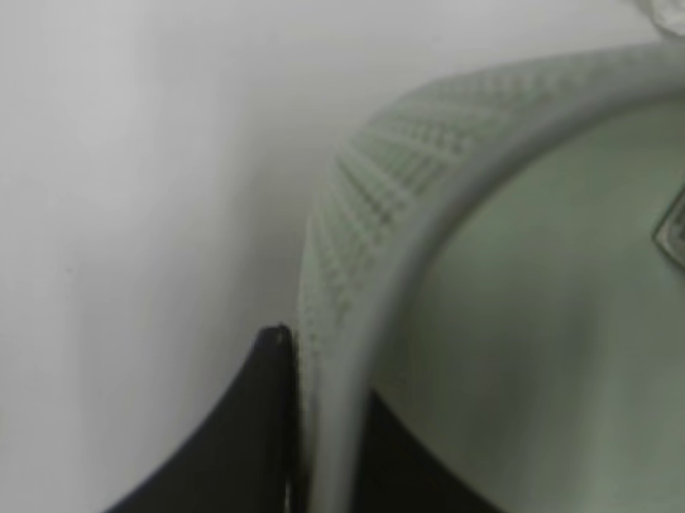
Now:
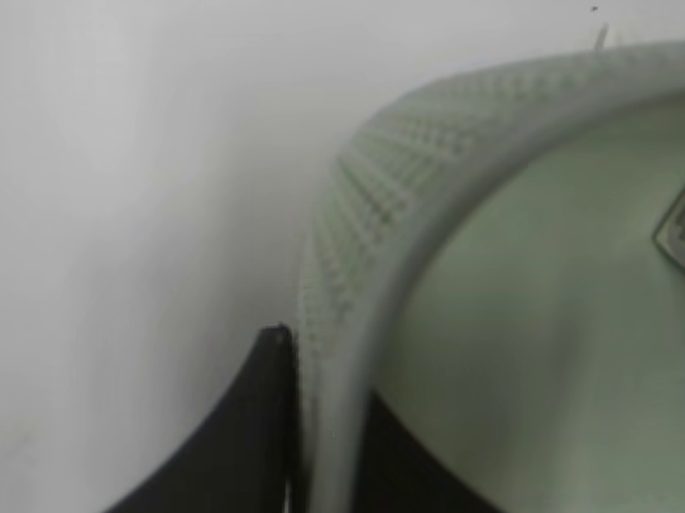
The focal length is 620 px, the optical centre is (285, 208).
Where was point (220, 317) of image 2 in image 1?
[202, 239]
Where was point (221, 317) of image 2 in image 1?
[203, 239]
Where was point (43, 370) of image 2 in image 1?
out of view
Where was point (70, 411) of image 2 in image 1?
[32, 352]
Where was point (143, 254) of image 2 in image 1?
[105, 165]
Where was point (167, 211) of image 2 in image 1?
[130, 111]
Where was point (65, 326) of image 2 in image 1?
[18, 253]
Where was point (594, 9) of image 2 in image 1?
out of view
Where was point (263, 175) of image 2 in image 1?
[244, 63]
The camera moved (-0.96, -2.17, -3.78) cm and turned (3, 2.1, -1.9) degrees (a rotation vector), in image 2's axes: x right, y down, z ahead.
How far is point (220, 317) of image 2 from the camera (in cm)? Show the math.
Match in image 1: (202, 239)
Lens distortion: small
Corrected for the turn = (202, 239) rotated by (-3, -2.1, 1.9) degrees = (177, 269)
Parallax in y = 269 − 317 = -48 px
Pixels from centre = 269 − 208 = 61 px
Depth = (focal length × move down − pixels from centre × move ahead) / parallax = (620 × (-2.17) − 61 × (-3.78)) / (-48) = (-1345.4 − (-230.58)) / (-48) = -1114.82 / (-48) = 23.2 cm
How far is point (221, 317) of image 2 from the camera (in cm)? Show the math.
Match in image 1: (203, 239)
Lens distortion: small
Corrected for the turn = (203, 239) rotated by (-3, -2.1, 1.9) degrees = (178, 269)
Parallax in y = 269 − 317 = -48 px
Pixels from centre = 269 − 208 = 61 px
Depth = (focal length × move down − pixels from centre × move ahead) / parallax = (620 × (-2.17) − 61 × (-3.78)) / (-48) = (-1345.4 − (-230.58)) / (-48) = -1114.82 / (-48) = 23.2 cm
